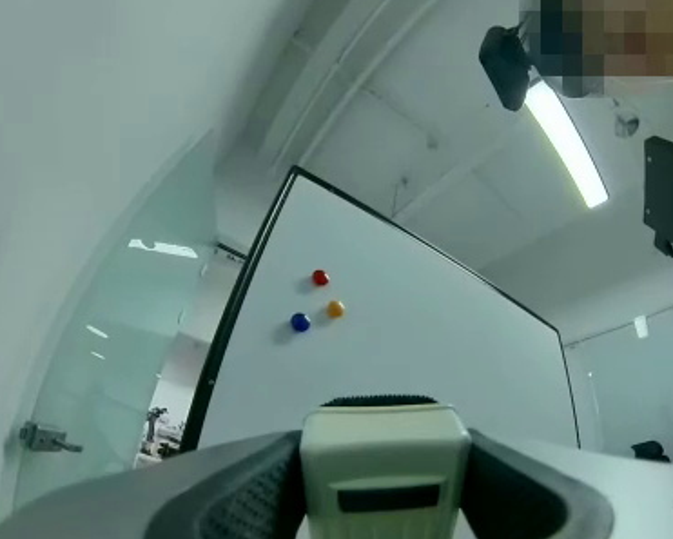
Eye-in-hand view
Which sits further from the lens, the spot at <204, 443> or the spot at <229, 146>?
the spot at <229, 146>
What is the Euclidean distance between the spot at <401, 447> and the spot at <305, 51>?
7.7 ft
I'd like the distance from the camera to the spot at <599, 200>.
4.9 ft
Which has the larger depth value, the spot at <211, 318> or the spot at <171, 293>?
the spot at <211, 318>
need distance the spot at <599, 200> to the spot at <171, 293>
9.6 ft
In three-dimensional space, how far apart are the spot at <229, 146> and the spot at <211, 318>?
5.8 ft
